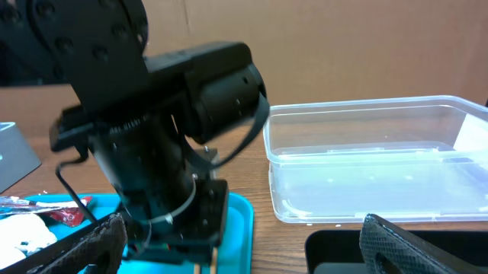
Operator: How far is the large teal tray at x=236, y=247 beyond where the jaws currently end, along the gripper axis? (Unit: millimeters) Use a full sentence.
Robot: Along where the gripper points, the separation between its tips and the large teal tray at x=236, y=247 is 147 millimeters.
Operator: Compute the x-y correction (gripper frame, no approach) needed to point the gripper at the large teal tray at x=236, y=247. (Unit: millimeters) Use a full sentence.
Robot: To center the large teal tray at x=236, y=247 on the tool axis, the gripper moves 7 millimeters left and 180 millimeters down.
